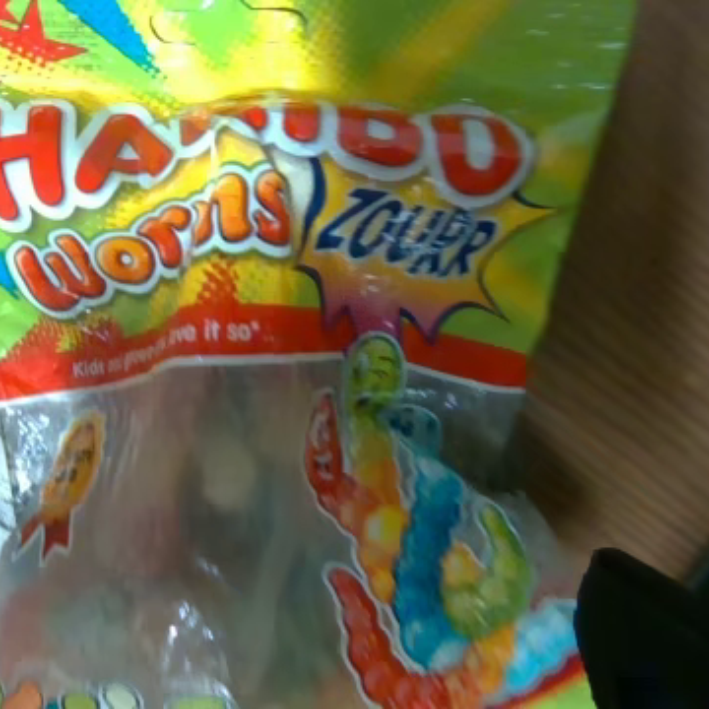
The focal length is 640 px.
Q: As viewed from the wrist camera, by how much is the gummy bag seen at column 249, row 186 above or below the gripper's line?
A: up by 0.049 metres
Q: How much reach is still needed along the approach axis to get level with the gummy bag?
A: 0.047 metres
